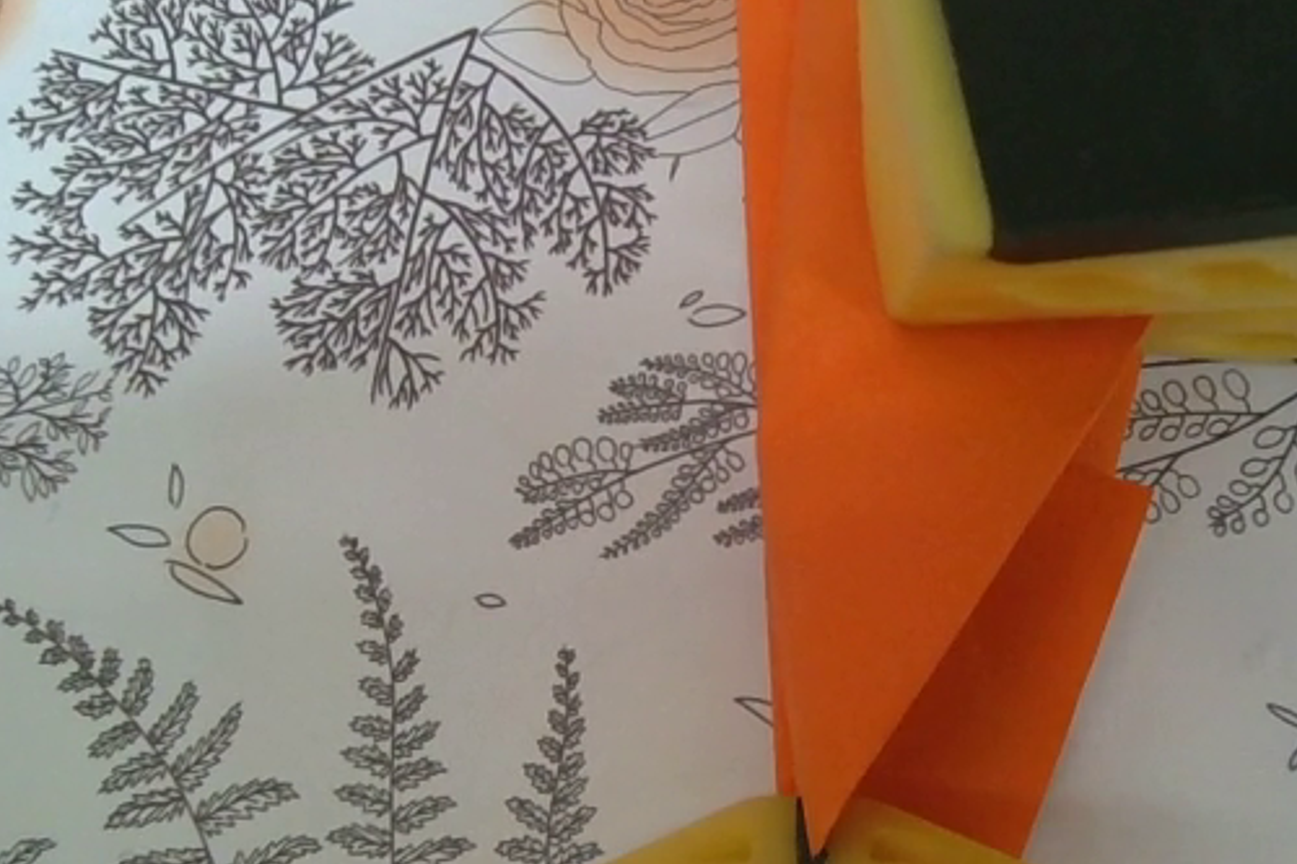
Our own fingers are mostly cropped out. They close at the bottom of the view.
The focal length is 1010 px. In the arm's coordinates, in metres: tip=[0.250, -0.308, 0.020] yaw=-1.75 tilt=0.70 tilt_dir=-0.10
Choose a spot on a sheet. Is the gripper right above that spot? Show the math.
Sheet: at (359, 611)
Where the gripper would land: (815, 838)
Gap right in the image ≈ -0.050 m
Gap up in the image ≈ 0.024 m
Image right, in the arm's axes = (cos(yaw), sin(yaw)) = (cos(-1.75), sin(-1.75)) = (-0.178, -0.984)
Image up, in the arm's axes = (-sin(yaw), cos(yaw)) = (0.984, -0.178)
Move = gap right × image right + gap up × image up = -0.050 × (-0.178, -0.984) + 0.024 × (0.984, -0.178) = (0.033, 0.045) m
Goal = tip + move = (0.250, -0.308) + (0.033, 0.045) = (0.283, -0.263) m
Length of the move = √(0.033² + 0.045²) = 0.056 m
Lined up (within 0.02 m)? 0.056 ≥ 0.02, so no
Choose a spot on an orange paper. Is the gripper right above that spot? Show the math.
Orange paper: at (953, 528)
Where the gripper would land: (815, 838)
Gap right in the image ≈ 0.012 m
Gap up in the image ≈ 0.027 m
Image right, in the arm's axes = (cos(yaw), sin(yaw)) = (cos(-1.75), sin(-1.75)) = (-0.178, -0.984)
Image up, in the arm's axes = (-sin(yaw), cos(yaw)) = (0.984, -0.178)
Move = gap right × image right + gap up × image up = 0.012 × (-0.178, -0.984) + 0.027 × (0.984, -0.178) = (0.024, -0.017) m
Goal = tip + move = (0.250, -0.308) + (0.024, -0.017) = (0.274, -0.325) m
Length of the move = √(0.024² + (-0.017)²) = 0.029 m
Lined up (within 0.02 m)? 0.029 ≥ 0.02, so no
